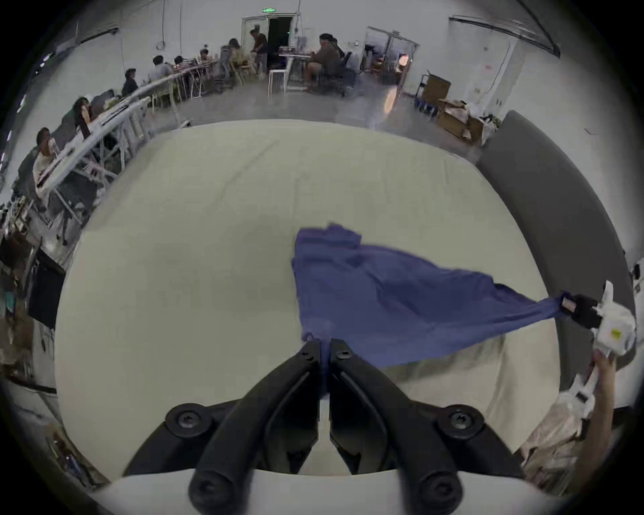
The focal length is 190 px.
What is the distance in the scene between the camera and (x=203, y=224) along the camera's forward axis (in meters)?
0.393

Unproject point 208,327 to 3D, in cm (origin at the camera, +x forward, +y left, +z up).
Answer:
(29.0, 20.3, -12.4)

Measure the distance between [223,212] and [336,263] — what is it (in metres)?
0.302

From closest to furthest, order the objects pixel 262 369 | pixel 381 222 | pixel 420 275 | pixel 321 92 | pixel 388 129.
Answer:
pixel 262 369 < pixel 420 275 < pixel 381 222 < pixel 388 129 < pixel 321 92

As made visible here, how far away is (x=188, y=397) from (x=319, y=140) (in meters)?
0.846

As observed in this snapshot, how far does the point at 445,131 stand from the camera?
3002mm

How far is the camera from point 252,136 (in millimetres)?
615

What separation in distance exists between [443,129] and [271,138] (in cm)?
445.2

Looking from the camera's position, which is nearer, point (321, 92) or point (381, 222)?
point (381, 222)

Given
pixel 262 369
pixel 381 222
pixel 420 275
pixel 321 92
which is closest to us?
pixel 262 369

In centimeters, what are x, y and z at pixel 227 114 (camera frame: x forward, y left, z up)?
(186.9, 126.7, 191.7)

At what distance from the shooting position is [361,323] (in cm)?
25.9

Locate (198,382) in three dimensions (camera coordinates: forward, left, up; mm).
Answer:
(237, 214, -213)

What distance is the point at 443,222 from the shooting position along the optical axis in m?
0.512

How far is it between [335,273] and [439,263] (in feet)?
0.993

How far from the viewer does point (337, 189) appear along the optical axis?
505mm

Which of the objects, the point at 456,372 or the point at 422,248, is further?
the point at 422,248

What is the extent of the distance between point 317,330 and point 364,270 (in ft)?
0.429

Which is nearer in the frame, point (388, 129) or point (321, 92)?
point (388, 129)

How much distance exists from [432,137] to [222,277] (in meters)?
3.635

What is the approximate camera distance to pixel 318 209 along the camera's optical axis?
456mm

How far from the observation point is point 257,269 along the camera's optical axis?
0.359 m

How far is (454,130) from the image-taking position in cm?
286.2
